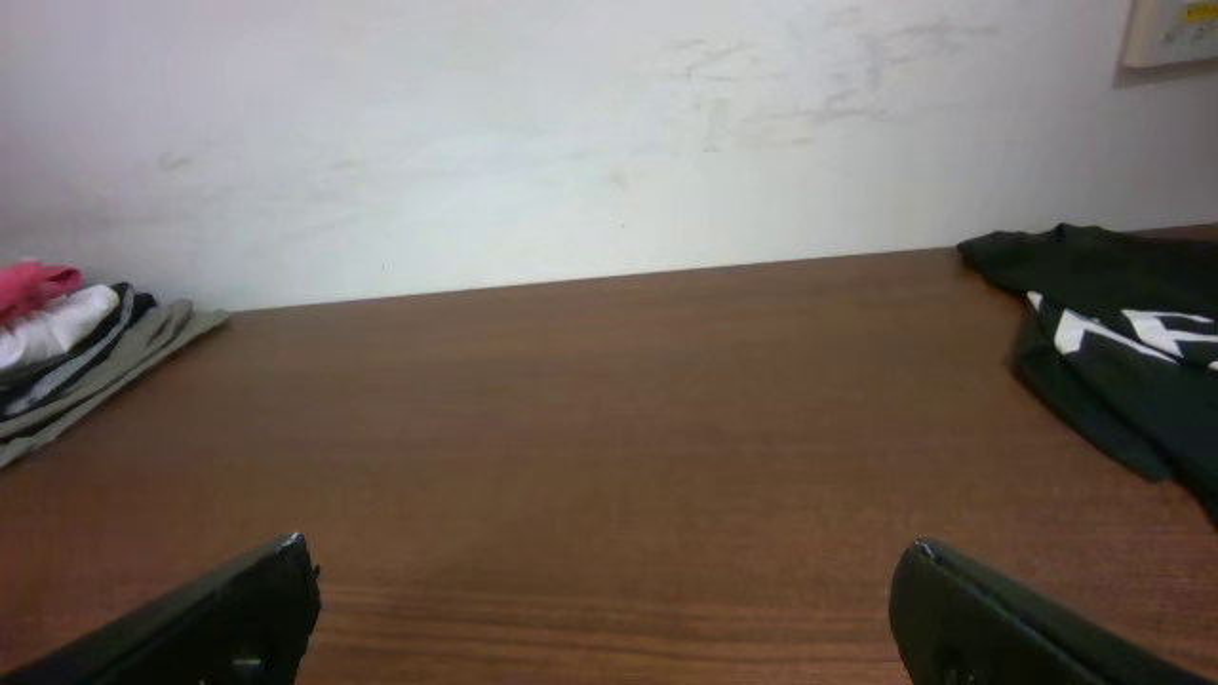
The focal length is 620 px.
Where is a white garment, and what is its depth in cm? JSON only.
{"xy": [40, 335], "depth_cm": 54.9}
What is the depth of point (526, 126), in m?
0.58
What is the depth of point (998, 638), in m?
0.07
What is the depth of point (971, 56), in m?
0.50
